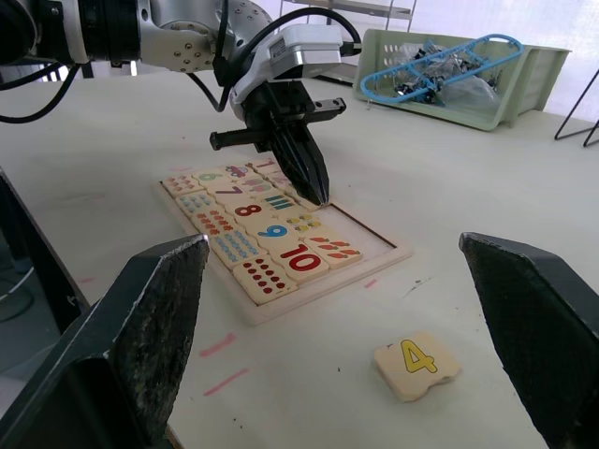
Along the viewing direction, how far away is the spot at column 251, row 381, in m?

0.167

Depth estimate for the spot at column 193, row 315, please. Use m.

0.090

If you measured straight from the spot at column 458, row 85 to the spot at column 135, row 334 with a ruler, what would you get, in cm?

66.9

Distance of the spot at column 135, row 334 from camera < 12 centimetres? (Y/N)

Y

